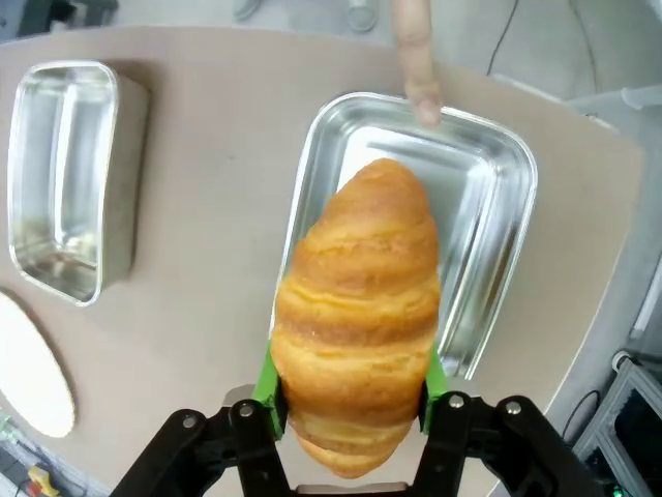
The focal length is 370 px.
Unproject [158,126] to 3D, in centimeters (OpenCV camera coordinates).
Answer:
(-13.3, -9.9, 25.5)

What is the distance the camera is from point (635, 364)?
98.7cm

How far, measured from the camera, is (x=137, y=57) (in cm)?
24.2

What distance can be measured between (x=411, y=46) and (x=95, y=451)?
1.840 feet

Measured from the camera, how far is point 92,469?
40.7 cm

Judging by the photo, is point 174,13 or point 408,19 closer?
point 408,19

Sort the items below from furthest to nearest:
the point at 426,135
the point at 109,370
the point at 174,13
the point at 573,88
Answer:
the point at 174,13, the point at 573,88, the point at 109,370, the point at 426,135

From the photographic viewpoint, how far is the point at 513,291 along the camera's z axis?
0.247 metres

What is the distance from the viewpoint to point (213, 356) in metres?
0.299

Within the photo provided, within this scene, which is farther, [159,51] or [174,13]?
[174,13]

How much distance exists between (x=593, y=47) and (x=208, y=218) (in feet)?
4.089

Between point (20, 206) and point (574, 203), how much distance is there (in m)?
0.448

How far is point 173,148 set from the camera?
25.8 cm

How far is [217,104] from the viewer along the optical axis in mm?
243

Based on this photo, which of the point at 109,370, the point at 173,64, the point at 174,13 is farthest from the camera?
the point at 174,13

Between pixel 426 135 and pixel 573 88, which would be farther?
pixel 573 88

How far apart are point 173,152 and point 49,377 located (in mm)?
331

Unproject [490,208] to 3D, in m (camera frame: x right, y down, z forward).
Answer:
(0.102, -0.031, 0.225)

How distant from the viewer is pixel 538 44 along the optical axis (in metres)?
0.866

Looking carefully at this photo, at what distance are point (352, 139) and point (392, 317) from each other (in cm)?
15.4

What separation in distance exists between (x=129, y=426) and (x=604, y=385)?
156.2 centimetres

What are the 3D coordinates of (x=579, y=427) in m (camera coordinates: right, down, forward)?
(1.036, 0.712, 1.201)

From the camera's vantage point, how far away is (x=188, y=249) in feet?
0.909
